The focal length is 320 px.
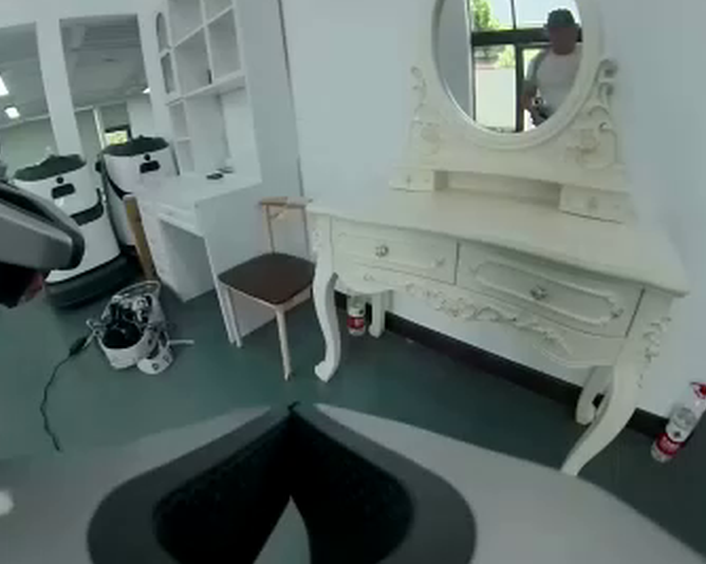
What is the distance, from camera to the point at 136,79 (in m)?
3.18

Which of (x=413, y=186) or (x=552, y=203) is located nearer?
(x=552, y=203)

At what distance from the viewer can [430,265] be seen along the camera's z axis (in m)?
0.85

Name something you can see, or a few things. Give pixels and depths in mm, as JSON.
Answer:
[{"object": "drawers", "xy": [550, 288], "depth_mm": 654}]

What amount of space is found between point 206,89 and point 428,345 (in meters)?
1.84

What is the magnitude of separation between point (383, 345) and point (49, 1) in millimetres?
4254

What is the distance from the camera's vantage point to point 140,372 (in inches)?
57.16

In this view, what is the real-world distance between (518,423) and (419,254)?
0.83 m

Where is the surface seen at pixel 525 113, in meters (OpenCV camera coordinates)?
(0.562, -0.517, 0.898)

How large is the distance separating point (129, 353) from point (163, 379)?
0.27m

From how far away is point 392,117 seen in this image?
3.932ft

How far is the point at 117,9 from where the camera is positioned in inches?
80.85

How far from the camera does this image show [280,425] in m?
0.10

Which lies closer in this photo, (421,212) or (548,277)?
(548,277)

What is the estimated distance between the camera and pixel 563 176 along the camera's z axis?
814 mm

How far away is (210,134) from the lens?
1.90 metres

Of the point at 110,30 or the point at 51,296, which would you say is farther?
the point at 110,30

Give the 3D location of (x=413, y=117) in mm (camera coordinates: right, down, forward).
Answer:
(235, -595, 1087)
